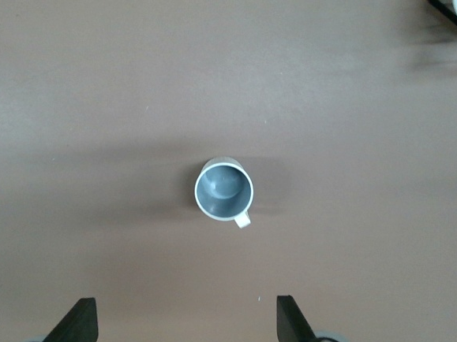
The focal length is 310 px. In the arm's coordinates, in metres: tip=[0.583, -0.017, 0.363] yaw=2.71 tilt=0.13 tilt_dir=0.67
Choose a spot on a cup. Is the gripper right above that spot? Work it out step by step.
Cup: pixel (224, 187)
Spot straight below the gripper: (211, 177)
Offset right in the image ≈ 0.022 m
Offset up in the image ≈ -0.016 m
Image right, in the arm's axes = (cos(yaw), sin(yaw)) = (cos(2.71), sin(2.71)) = (-0.908, 0.418)
Image up, in the arm's axes = (-sin(yaw), cos(yaw)) = (-0.418, -0.908)
Move = offset right · image right + offset up · image up = 0.022 · (-0.908, 0.418) + (-0.016) · (-0.418, -0.908) = (-0.013, 0.024) m
Target = tip + move = (0.583, -0.017) + (-0.013, 0.024) = (0.570, 0.007) m
Distance to move = √((-0.013)² + 0.024²) = 0.027 m
Lined up (within 0.02 m)? 0.027 ≥ 0.02, so no
